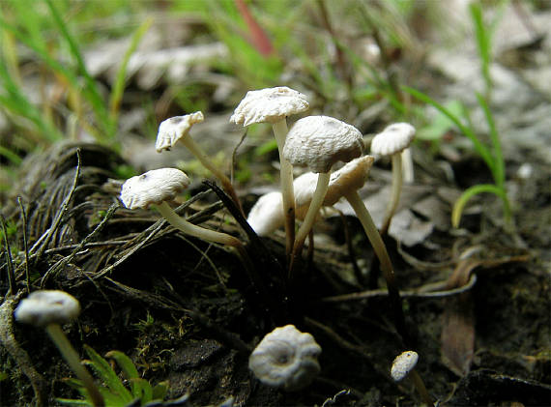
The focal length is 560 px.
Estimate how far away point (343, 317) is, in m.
0.130
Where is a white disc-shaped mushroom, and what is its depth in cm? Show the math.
Position in the image: (276, 117)
Endpoints: (267, 88), (290, 250)
Size in pixels = √((290 − 267)² + (250 − 88)²) = 164 px
True size ≈ 3.0 cm
Distance = focal length × true size / size in pixels = 560 × 3.0 / 164 = 10.2 cm
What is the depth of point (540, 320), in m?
0.132
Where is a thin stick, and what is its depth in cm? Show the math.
Position in the image: (25, 244)
Endpoints: (19, 196), (29, 293)
Size in pixels = √((29 − 19)² + (293 − 196)²) = 98 px
True size ≈ 1.9 cm
Distance = focal length × true size / size in pixels = 560 × 1.9 / 98 = 10.9 cm
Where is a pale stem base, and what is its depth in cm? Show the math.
Position in the image: (286, 185)
Endpoints: (280, 120), (290, 253)
Size in pixels = √((290 − 280)² + (253 − 120)²) = 133 px
True size ≈ 2.7 cm
Distance = focal length × true size / size in pixels = 560 × 2.7 / 133 = 11.4 cm
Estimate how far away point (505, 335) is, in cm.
13.2
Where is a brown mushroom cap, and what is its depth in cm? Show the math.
Position in the image: (322, 143)
Endpoints: (283, 148), (362, 140)
Size in pixels = √((362 − 283)² + (148 − 140)²) = 79 px
True size ≈ 1.4 cm
Distance = focal length × true size / size in pixels = 560 × 1.4 / 79 = 9.9 cm
